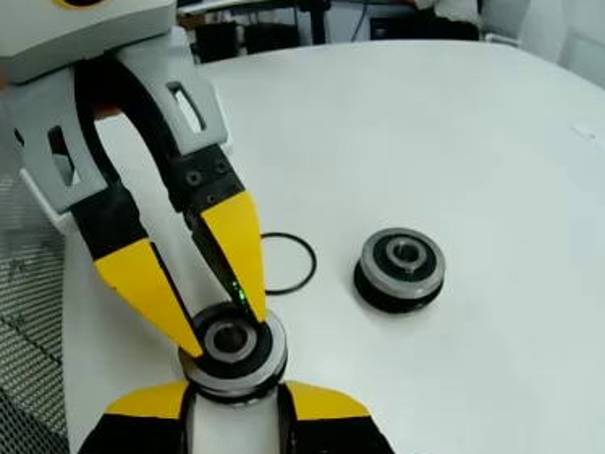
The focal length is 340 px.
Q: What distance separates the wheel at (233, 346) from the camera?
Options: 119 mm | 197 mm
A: 119 mm
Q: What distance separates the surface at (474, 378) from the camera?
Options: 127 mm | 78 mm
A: 127 mm
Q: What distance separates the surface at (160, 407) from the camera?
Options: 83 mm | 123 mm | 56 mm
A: 83 mm
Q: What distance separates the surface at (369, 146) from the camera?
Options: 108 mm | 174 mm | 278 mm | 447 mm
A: 278 mm
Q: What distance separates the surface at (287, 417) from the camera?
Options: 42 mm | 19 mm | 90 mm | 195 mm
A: 90 mm
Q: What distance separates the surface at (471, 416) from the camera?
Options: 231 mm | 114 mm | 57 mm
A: 114 mm
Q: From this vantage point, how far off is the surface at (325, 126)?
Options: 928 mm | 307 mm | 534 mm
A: 307 mm
